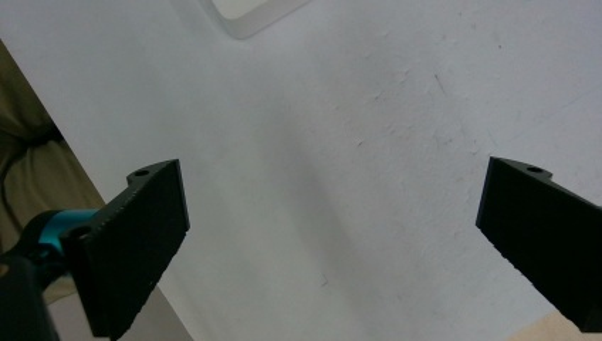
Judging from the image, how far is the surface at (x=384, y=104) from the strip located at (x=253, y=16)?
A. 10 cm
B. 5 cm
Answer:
A
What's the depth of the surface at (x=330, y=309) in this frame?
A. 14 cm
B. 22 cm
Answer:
B
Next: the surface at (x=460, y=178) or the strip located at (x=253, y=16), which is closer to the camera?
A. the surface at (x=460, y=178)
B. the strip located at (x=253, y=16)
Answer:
B
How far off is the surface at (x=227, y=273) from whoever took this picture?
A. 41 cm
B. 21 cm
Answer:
B
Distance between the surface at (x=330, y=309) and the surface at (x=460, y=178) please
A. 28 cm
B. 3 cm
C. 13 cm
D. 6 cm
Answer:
C
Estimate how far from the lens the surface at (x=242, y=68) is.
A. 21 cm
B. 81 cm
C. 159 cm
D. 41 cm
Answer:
A
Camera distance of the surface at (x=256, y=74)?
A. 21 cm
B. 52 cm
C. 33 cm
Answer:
A
